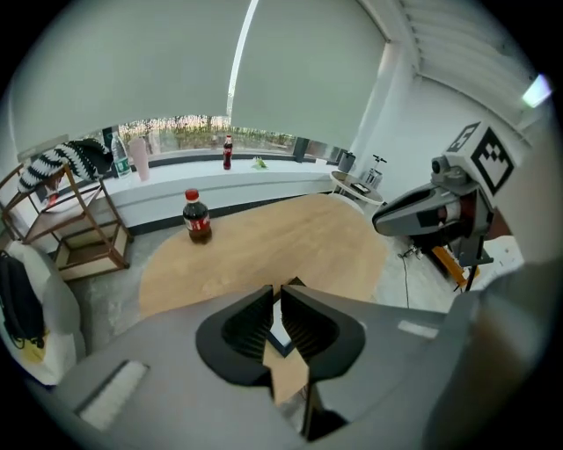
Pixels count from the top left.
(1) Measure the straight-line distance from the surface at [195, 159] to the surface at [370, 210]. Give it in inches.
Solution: About 83.3in, straight-line.
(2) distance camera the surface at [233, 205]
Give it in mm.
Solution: I'd say 1066mm.
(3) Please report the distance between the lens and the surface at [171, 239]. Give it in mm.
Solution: About 324mm from the camera.
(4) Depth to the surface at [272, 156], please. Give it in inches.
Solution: Roughly 49.4in.
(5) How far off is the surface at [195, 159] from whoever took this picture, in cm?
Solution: I'd say 89.6cm.
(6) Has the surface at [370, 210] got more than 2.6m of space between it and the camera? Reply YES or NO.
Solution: NO
